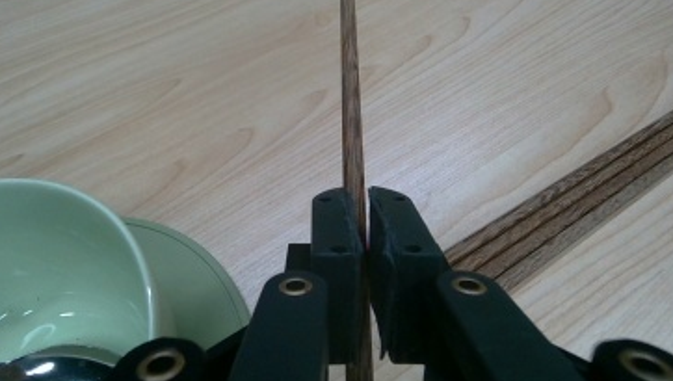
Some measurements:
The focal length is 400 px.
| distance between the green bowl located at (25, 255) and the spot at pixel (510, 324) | 0.164 m. |
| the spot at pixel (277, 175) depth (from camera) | 0.211 m. |
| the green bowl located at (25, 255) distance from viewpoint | 0.143 m. |
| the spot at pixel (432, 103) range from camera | 0.237 m. |
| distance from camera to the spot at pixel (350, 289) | 0.077 m. |
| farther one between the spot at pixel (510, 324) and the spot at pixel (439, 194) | The spot at pixel (439, 194). |
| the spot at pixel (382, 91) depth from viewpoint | 0.243 m. |
